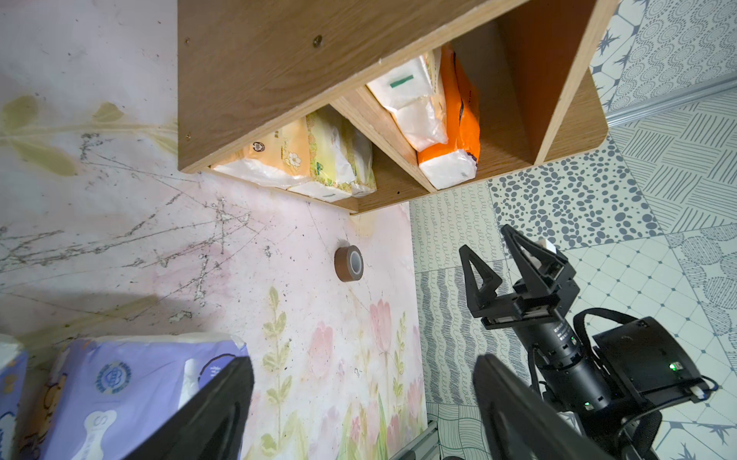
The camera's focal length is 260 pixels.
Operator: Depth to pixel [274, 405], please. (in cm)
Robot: 28.0
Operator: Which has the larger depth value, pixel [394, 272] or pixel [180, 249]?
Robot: pixel [394, 272]
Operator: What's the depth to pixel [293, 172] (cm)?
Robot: 28.2
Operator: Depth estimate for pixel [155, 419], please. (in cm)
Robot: 14.3
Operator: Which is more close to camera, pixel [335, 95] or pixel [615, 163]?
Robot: pixel [335, 95]
